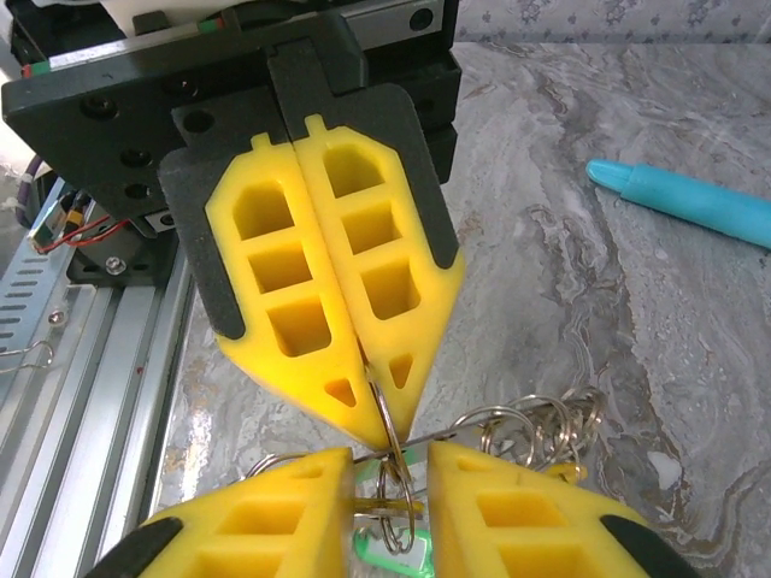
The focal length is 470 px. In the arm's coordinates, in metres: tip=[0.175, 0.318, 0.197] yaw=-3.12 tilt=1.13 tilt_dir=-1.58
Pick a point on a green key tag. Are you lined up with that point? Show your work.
Green key tag: at (370, 550)
Spot straight below the gripper: (392, 467)
Error right in the picture ≈ 0.001 m
Error up in the picture ≈ 0.015 m (measured in the arm's xy plane; from this camera angle, the point appears below the landing spot)
Picture right, in the arm's axes = (cos(yaw), sin(yaw)) = (cos(-3.12), sin(-3.12)) = (-1.000, -0.022)
Picture up, in the arm's axes = (-sin(yaw), cos(yaw)) = (0.022, -1.000)
Move = error right × picture right + error up × picture up = 0.001 × (-1.000, -0.022) + 0.015 × (0.022, -1.000) = (-0.001, -0.015) m
New position = tip + move = (0.175, 0.318) + (-0.001, -0.015) = (0.174, 0.303) m
Distance to move = √((-0.001)² + (-0.015)²) = 0.015 m
Lined up (within 0.02 m)? 0.015 < 0.02, so yes
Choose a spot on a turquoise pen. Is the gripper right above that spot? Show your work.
Turquoise pen: at (735, 213)
Spot straight below the gripper: (392, 467)
Error right in the picture ≈ 0.287 m
Error up in the picture ≈ 0.247 m
Picture right, in the arm's axes = (cos(yaw), sin(yaw)) = (cos(-3.12), sin(-3.12)) = (-1.000, -0.022)
Picture up, in the arm's axes = (-sin(yaw), cos(yaw)) = (0.022, -1.000)
Move = error right × picture right + error up × picture up = 0.287 × (-1.000, -0.022) + 0.247 × (0.022, -1.000) = (-0.282, -0.253) m
New position = tip + move = (0.175, 0.318) + (-0.282, -0.253) = (-0.107, 0.065) m
Distance to move = √((-0.282)² + (-0.253)²) = 0.379 m
Lined up (within 0.02 m)? 0.379 ≥ 0.02, so no
